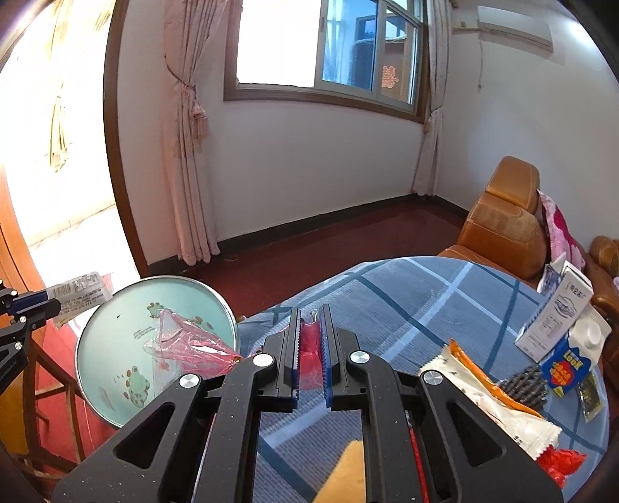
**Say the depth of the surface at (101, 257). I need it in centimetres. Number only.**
125.9

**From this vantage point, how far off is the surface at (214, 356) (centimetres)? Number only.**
11.4

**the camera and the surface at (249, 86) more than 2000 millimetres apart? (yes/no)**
no

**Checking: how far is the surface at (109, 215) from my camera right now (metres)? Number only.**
1.801

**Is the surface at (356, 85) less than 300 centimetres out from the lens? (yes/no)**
yes

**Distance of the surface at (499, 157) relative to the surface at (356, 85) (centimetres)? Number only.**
152.3

